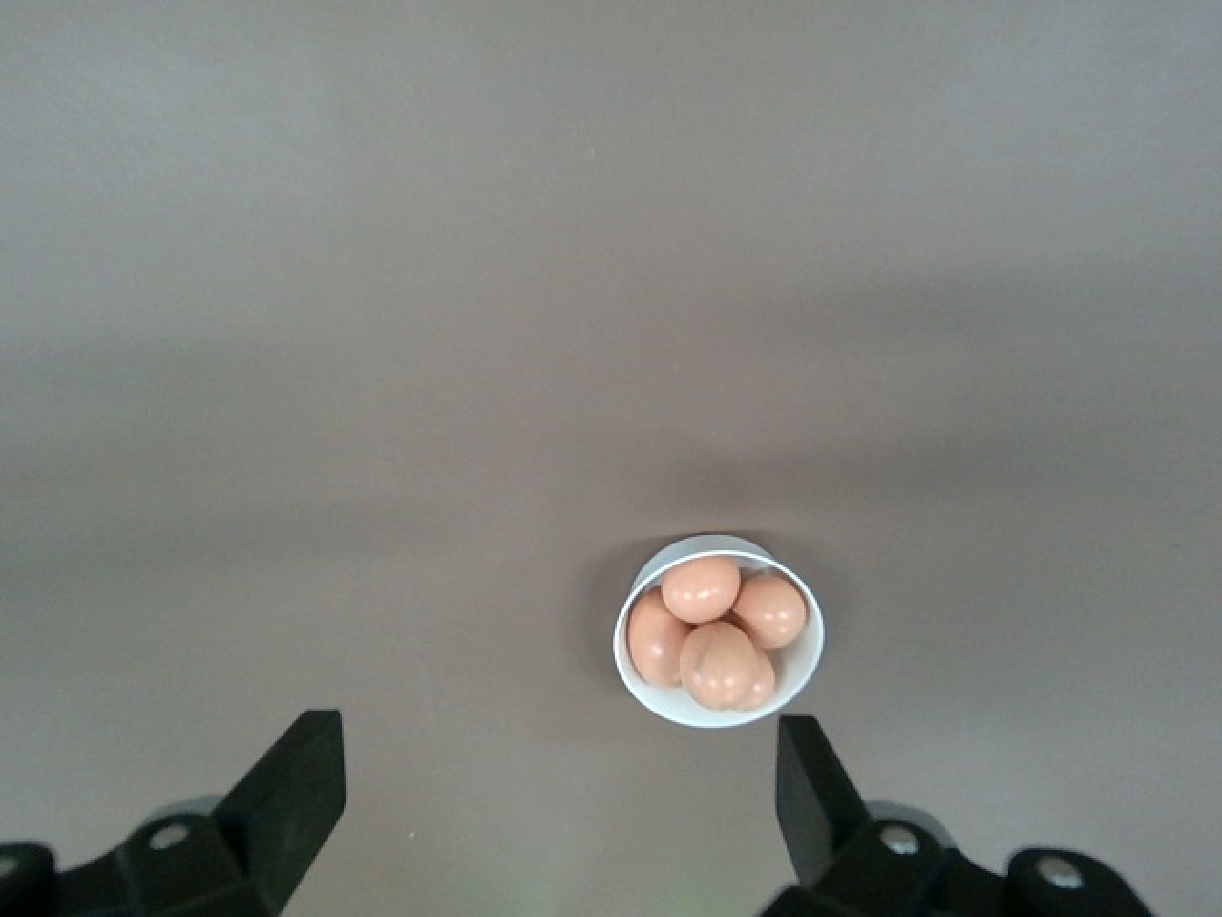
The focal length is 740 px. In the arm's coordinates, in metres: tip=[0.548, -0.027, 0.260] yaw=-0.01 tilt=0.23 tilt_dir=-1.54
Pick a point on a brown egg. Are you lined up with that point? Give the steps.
Brown egg: pixel (655, 631)
Spot straight below the gripper: (586, 411)
Offset right in the image ≈ 0.037 m
Offset up in the image ≈ -0.118 m
Image right, in the arm's axes = (cos(yaw), sin(yaw)) = (cos(-0.01), sin(-0.01)) = (1.000, -0.010)
Image up, in the arm's axes = (-sin(yaw), cos(yaw)) = (0.010, 1.000)
Move = offset right · image right + offset up · image up = 0.037 · (1.000, -0.010) + (-0.118) · (0.010, 1.000) = (0.036, -0.118) m
New position = tip + move = (0.548, -0.027) + (0.036, -0.118) = (0.584, -0.145) m
Distance to move = √(0.036² + (-0.118)²) = 0.123 m
Lined up (within 0.02 m)? 0.123 ≥ 0.02, so no
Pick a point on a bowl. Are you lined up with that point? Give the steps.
Bowl: pixel (795, 660)
Spot straight below the gripper: (586, 411)
Offset right in the image ≈ 0.117 m
Offset up in the image ≈ -0.139 m
Image right, in the arm's axes = (cos(yaw), sin(yaw)) = (cos(-0.01), sin(-0.01)) = (1.000, -0.010)
Image up, in the arm's axes = (-sin(yaw), cos(yaw)) = (0.010, 1.000)
Move = offset right · image right + offset up · image up = 0.117 · (1.000, -0.010) + (-0.139) · (0.010, 1.000) = (0.116, -0.140) m
New position = tip + move = (0.548, -0.027) + (0.116, -0.140) = (0.664, -0.167) m
Distance to move = √(0.116² + (-0.140)²) = 0.182 m
Lined up (within 0.02 m)? 0.182 ≥ 0.02, so no
